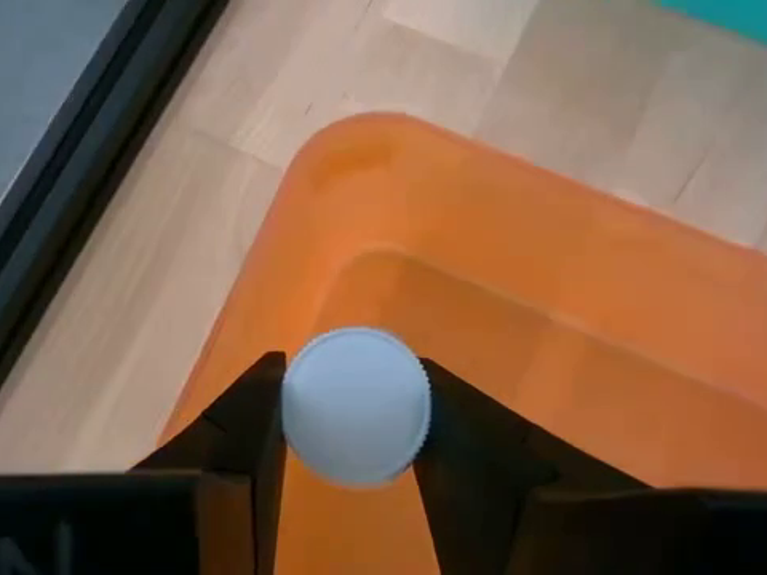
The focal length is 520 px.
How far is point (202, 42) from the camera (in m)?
0.176
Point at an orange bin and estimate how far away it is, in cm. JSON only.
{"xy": [625, 325], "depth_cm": 15.3}
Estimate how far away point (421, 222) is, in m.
0.162
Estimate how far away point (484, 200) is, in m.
0.162
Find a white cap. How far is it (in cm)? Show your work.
Position in the image: (355, 384)
Edges: (356, 328), (356, 486)
Apparent size = 486 − 328 = 158 px
True size ≈ 2.6 cm
Depth = focal length × true size ÷ apparent size = 520 × 2.6 ÷ 158 = 8.6 cm
